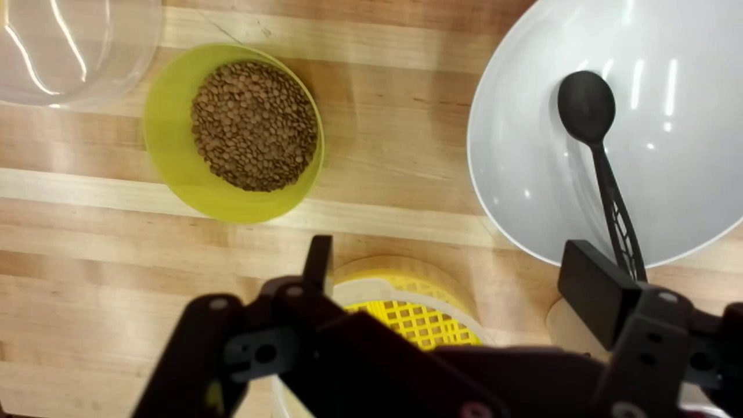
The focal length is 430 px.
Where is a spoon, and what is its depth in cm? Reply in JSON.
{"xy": [601, 162], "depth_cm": 27.4}
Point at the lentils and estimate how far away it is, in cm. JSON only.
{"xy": [256, 127], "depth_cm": 30.5}
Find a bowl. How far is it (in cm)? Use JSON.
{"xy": [688, 162], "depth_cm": 27.5}
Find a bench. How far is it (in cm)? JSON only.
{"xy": [395, 140], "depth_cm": 31.5}
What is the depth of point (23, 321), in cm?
41.2
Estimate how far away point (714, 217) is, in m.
0.26
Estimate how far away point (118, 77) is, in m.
0.30
